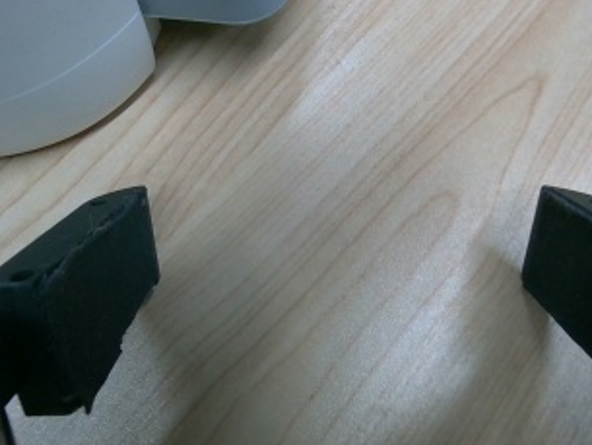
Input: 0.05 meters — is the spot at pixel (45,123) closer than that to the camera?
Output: nope
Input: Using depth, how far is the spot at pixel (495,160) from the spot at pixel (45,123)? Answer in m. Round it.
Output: approximately 0.12 meters
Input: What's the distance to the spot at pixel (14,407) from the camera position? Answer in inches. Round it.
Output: approximately 3 inches
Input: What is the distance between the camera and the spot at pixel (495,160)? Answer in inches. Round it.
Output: approximately 4 inches
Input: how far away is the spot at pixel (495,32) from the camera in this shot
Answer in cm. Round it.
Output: approximately 13 centimeters
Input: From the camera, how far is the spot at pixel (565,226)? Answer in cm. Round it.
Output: approximately 8 centimeters
